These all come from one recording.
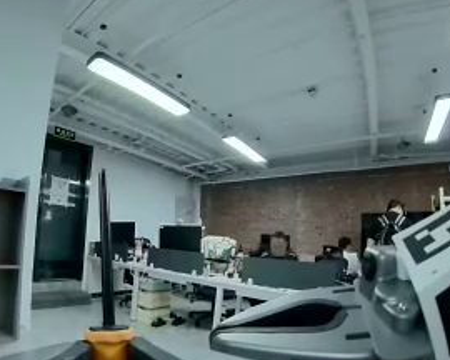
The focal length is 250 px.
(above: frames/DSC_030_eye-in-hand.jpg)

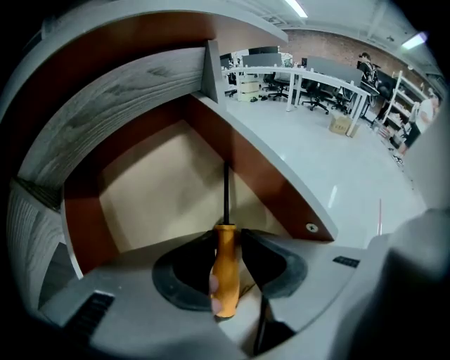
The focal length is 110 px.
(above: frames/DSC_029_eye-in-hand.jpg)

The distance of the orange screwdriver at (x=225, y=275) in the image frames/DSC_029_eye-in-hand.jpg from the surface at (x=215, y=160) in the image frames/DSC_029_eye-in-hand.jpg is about 0.13 m.
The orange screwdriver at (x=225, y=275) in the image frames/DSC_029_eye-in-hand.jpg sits 0.09 m from the camera.
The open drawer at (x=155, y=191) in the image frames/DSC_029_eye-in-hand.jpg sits 0.11 m from the camera.
